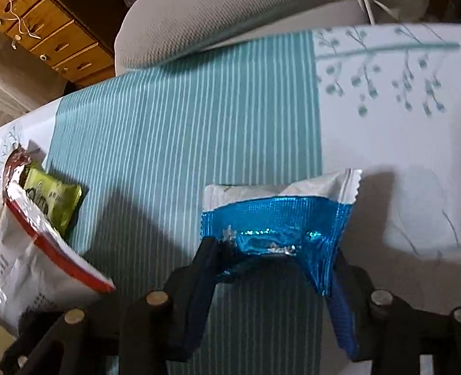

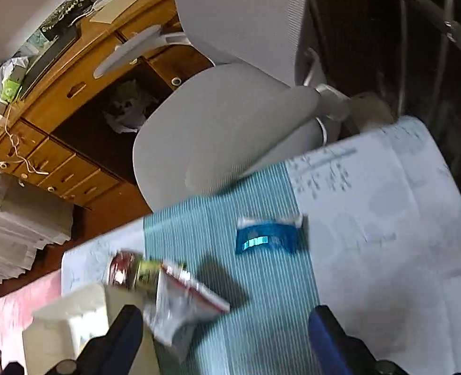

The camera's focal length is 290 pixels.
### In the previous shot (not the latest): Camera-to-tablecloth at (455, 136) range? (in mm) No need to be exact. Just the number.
116

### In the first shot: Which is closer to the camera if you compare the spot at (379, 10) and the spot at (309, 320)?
spot at (309, 320)

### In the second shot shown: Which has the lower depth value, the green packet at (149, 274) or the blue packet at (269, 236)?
blue packet

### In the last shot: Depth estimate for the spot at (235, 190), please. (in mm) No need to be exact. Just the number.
383

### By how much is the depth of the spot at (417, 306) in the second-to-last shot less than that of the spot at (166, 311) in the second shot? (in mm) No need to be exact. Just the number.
182

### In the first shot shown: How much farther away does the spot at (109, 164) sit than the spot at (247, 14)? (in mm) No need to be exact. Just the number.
31

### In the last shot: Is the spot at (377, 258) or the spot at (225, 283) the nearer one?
spot at (377, 258)

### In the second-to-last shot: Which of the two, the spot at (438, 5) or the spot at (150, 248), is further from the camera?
spot at (438, 5)

